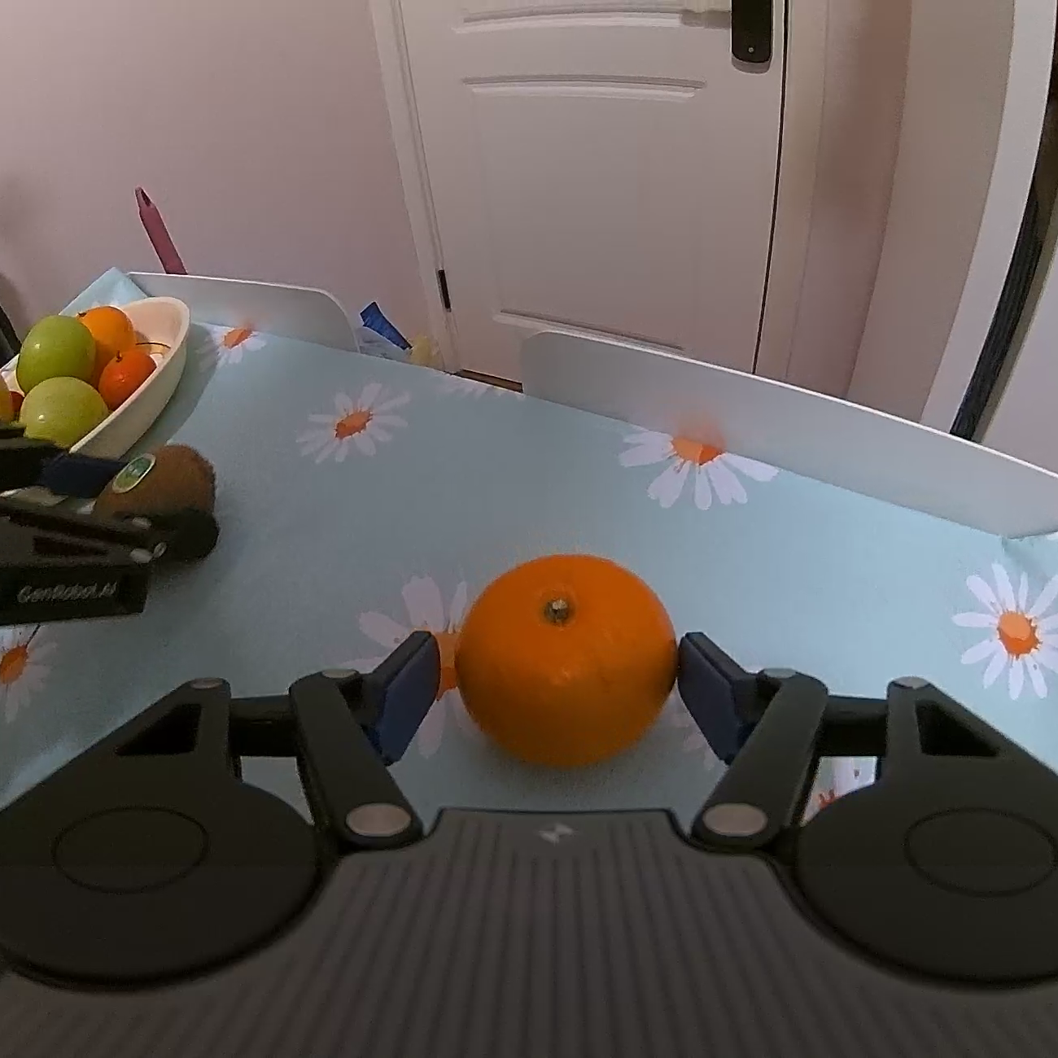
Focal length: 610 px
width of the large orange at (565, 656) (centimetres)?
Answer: About 4.8 cm
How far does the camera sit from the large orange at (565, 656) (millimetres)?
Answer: About 120 mm
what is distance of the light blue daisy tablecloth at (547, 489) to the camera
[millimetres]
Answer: About 231 mm
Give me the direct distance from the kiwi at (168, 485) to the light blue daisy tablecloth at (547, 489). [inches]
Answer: About 5.9 in
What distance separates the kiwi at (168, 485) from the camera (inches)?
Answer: About 8.0 in
